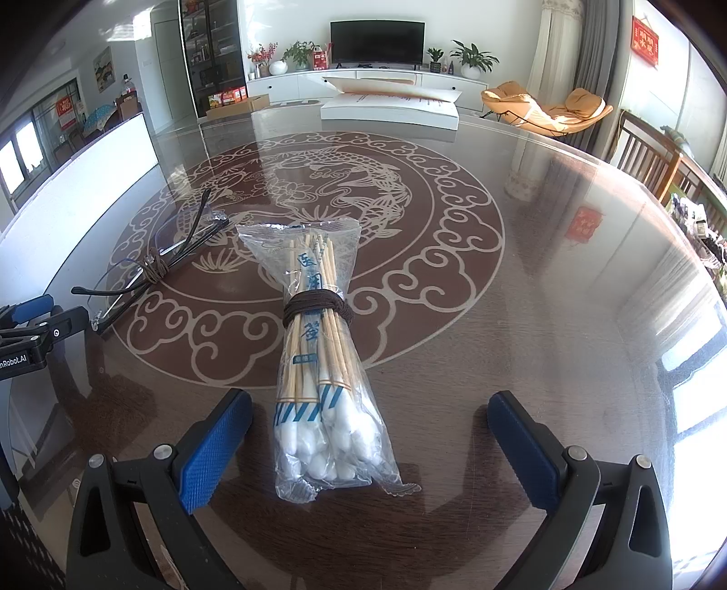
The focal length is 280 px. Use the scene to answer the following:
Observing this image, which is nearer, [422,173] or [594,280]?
[594,280]

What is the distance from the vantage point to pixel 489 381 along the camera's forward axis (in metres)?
0.125

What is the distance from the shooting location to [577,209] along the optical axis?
0.752 feet

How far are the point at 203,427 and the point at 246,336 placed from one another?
2.73 inches

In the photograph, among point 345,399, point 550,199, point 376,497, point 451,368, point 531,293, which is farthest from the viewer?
point 550,199

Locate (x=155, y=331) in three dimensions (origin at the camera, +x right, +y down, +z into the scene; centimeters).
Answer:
(-13.5, 1.3, 13.9)

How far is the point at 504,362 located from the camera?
0.429 feet

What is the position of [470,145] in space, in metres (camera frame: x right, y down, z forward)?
(0.135, -0.218, 0.304)

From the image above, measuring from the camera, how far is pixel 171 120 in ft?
8.775

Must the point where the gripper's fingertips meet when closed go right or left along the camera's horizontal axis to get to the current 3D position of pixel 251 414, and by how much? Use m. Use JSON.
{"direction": "left", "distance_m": 0.052}

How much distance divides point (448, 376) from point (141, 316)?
0.648ft

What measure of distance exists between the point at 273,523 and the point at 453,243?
0.632ft

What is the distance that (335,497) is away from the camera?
95 millimetres

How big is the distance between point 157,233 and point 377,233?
20.5cm

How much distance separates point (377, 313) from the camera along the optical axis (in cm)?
14.8

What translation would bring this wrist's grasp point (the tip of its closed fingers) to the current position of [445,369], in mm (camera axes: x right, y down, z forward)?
(36, -8, 0)

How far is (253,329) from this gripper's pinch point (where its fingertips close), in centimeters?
6.9

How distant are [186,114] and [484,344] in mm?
4684

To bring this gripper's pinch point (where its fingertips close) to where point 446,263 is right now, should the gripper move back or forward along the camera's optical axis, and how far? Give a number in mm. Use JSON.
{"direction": "forward", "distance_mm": 42}

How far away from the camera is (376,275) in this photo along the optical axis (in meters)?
0.164

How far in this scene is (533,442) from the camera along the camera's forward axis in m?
0.070

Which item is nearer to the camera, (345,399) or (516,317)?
(345,399)

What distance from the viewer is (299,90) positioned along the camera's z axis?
6.820 feet

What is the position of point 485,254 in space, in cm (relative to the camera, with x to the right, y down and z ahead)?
(8.0, -3.9, 17.7)

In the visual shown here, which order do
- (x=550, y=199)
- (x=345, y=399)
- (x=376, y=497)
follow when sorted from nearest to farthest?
(x=345, y=399)
(x=376, y=497)
(x=550, y=199)

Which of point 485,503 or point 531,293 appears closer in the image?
point 485,503
